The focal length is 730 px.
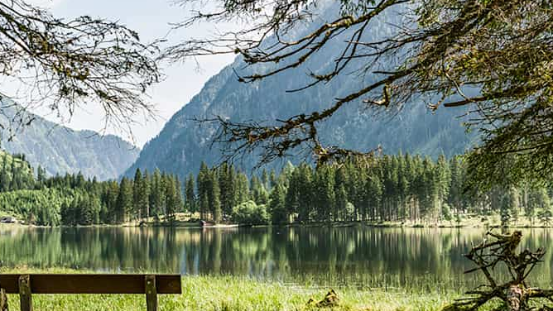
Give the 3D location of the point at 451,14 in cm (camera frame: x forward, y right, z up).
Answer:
(723, 168, 139)

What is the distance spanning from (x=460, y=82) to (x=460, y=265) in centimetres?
3043

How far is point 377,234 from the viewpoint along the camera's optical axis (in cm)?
7813

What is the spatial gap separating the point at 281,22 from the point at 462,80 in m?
1.66

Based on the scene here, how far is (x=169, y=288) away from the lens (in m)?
8.83

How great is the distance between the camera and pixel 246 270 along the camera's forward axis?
119ft

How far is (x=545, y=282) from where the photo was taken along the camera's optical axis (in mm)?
26391

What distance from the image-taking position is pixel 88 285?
28.6 ft

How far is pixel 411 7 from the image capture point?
7.82 m

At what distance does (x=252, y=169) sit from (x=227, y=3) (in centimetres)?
154

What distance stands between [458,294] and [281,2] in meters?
16.4

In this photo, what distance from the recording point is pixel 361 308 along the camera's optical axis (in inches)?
553

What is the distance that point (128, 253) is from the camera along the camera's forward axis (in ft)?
170

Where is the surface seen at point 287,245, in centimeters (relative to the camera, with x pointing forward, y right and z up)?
(5979, 68, -704)

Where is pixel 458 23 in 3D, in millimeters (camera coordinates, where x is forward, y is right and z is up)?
(6399, 1538, 1147)

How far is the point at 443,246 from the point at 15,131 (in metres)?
50.3

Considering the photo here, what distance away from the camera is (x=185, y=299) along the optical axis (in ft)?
47.5
